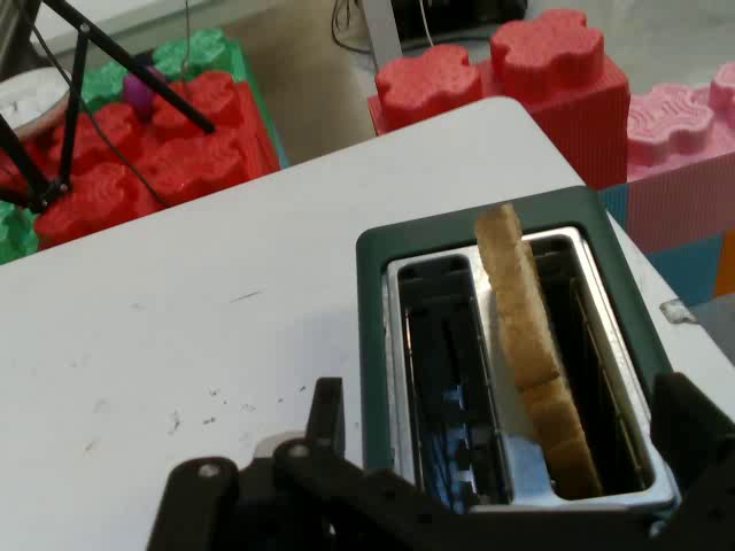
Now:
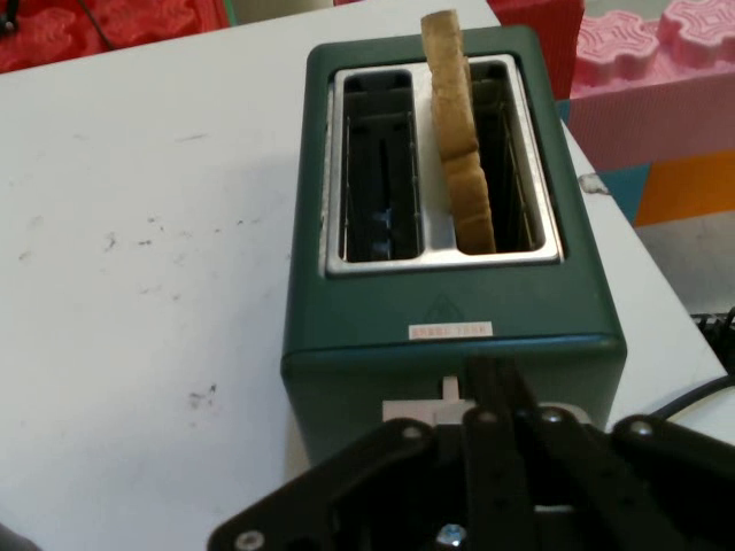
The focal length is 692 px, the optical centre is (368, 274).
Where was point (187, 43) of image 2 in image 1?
[235, 193]
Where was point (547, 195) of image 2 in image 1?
[644, 404]
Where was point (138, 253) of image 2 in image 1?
[202, 434]
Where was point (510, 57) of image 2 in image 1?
[574, 230]
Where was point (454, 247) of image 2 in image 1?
[548, 489]
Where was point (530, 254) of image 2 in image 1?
[640, 495]
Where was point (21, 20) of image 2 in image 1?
[74, 179]
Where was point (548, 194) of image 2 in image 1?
[644, 399]
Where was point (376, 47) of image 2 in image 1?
[426, 229]
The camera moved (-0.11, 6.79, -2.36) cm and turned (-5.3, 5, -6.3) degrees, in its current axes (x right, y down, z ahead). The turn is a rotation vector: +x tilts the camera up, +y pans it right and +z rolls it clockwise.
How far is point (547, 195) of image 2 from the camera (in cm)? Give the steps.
Same point in image 1: (644, 404)
Lens distortion: small
Without the rotation = (644, 404) rotated by (5.3, -5, 6.3) degrees = (561, 361)
Shift in y = 361 - 195 = 166 px
Pixels from centre = 361 - 274 = 87 px
Depth = (focal length × move down - pixels from centre × move ahead) / shift = (692 × 6.79 - 87 × (-2.36)) / 166 = (4698.68 - (-205.32)) / 166 = 4904 / 166 = 29.5 cm
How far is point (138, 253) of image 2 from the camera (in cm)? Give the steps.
Same point in image 1: (202, 434)
Lens distortion: small
Without the rotation = (202, 434) rotated by (5.3, -5, 6.3) degrees = (126, 349)
Shift in y = 349 - 253 = 96 px
Pixels from centre = 349 - 274 = 75 px
Depth = (focal length × move down - pixels from centre × move ahead) / shift = (692 × 6.79 - 75 × (-2.36)) / 96 = (4698.68 - (-177)) / 96 = 4875.68 / 96 = 50.8 cm
